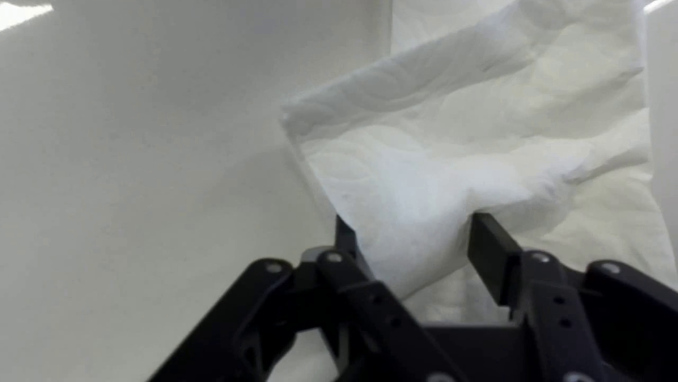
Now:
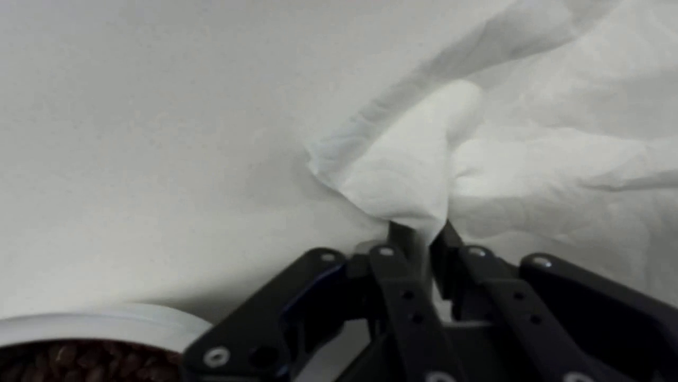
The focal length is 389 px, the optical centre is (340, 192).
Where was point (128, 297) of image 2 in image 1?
out of view
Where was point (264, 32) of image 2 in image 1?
[232, 165]
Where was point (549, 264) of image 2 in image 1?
on the gripper
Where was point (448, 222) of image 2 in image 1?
moved
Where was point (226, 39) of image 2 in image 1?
[204, 181]
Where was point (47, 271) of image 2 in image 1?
out of view
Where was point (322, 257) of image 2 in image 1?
on the gripper
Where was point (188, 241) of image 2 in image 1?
hidden
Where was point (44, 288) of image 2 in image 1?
out of view
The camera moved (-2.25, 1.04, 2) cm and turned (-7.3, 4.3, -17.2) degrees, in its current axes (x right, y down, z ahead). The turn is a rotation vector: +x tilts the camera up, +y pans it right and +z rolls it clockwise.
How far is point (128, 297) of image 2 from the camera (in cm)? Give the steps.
Same point in image 1: out of view, so can't triangulate
Estimated depth ≈ 15.6 cm
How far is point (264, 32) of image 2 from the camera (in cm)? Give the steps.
Same point in image 1: (232, 165)
Lens distortion: small
With the camera's turn undone = (232, 165) rotated by (7.3, -4.3, 17.2) degrees = (219, 77)
Shift in x = 219 - 264 = -45 px
Pixels from centre = 219 - 340 = -121 px
Depth = (focal length · move right - pixels from centre · move ahead) / shift = (389 · (-2.25) - (-121) · 2) / (-45) = (-875.25 - (-242)) / (-45) = -633.25 / (-45) = 14.1 cm
